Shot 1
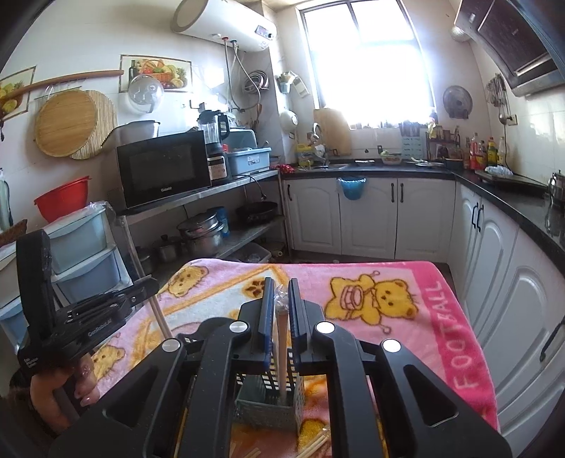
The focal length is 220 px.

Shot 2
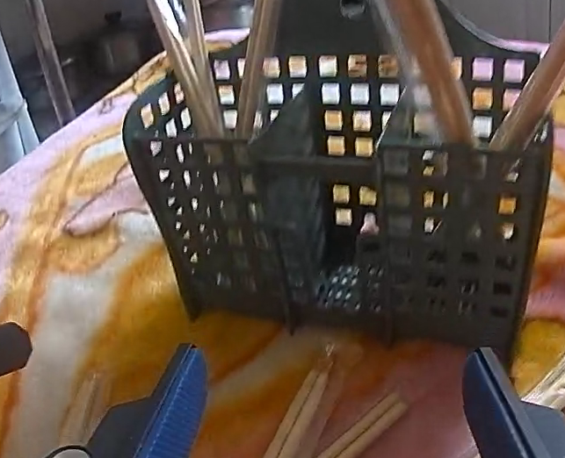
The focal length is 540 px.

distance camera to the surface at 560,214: 0.3 meters
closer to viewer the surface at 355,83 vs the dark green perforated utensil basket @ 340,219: the surface at 355,83
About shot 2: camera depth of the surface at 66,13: 1.1 meters
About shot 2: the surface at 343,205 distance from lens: 0.3 meters
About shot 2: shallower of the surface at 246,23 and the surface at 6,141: the surface at 6,141
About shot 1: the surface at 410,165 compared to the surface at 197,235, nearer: the surface at 197,235
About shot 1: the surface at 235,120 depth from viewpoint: 1.6 meters
